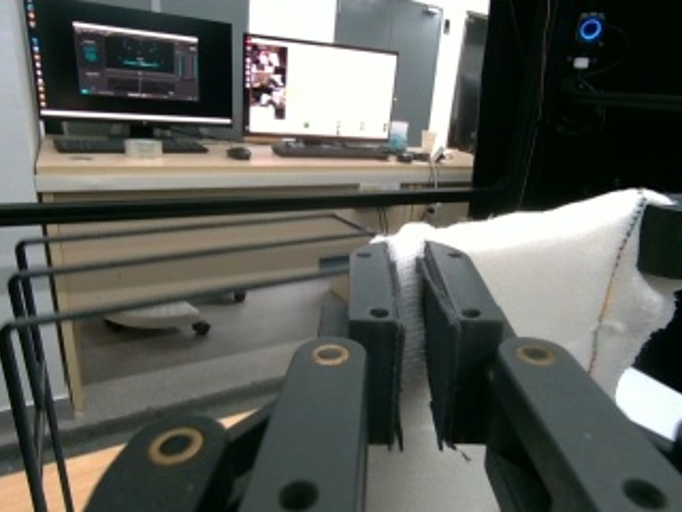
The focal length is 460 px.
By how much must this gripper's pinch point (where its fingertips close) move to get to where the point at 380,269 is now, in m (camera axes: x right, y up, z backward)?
(-0.006, 0.005, 0.018)

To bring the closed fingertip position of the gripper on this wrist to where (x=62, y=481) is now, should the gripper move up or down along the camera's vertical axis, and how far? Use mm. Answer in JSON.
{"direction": "down", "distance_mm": 141}

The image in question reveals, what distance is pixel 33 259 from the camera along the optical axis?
1.209m

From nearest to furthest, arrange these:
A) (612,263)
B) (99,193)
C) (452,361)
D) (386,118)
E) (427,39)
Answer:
(452,361), (612,263), (99,193), (386,118), (427,39)

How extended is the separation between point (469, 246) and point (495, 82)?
4.791ft

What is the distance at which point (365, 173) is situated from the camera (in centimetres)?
161.3

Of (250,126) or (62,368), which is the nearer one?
(62,368)

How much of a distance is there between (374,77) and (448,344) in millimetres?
1919

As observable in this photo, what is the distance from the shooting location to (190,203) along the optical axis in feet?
3.422

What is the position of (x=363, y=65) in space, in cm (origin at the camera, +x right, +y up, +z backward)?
(9.0, 75.0, -181.2)

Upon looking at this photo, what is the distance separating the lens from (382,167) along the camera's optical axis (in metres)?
1.656

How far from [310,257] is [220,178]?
44.0 cm

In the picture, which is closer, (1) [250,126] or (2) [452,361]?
(2) [452,361]

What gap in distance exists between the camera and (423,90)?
5.351 metres

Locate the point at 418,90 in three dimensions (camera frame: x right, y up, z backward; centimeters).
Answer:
(90.8, 191.9, -533.3)

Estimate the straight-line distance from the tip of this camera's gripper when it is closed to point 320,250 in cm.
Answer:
154.6

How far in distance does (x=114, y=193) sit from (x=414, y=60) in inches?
183.67

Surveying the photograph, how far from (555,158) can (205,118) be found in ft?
4.046

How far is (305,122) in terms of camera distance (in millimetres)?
1811

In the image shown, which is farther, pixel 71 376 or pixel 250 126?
pixel 250 126

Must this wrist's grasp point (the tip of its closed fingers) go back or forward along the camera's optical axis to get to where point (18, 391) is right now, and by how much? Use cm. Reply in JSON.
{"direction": "forward", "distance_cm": 6.1}

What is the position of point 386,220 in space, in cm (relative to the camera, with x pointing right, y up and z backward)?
(16.9, 12.9, -168.7)

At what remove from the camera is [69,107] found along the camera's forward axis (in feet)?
4.864

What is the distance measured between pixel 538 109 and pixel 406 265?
4.997ft

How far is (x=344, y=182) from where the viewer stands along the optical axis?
1.587 metres

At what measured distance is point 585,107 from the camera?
1.430m

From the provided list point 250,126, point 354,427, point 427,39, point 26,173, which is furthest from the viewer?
point 427,39
